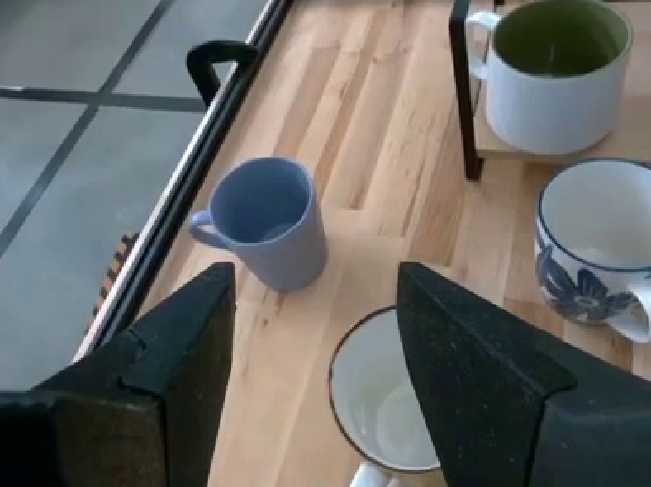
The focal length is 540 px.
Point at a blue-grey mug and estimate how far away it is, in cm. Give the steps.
Pixel: (261, 220)
Edges: (220, 184), (326, 252)
Apparent size = sqrt((326 - 220)**2 + (252 - 184)**2) = 126 px
Actual size ~ 10.8 cm
Distance = focal length * actual size / apparent size = 540 * 10.8 / 126 = 46.3 cm
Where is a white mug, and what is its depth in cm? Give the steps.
Pixel: (618, 213)
Edges: (601, 322), (626, 160)
Apparent size = sqrt((626 - 601)**2 + (322 - 160)**2) = 164 px
Actual size ~ 11.1 cm
Distance = focal length * actual size / apparent size = 540 * 11.1 / 164 = 36.5 cm
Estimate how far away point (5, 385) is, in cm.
157.6
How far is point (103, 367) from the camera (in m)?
0.064
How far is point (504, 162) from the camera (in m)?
0.501
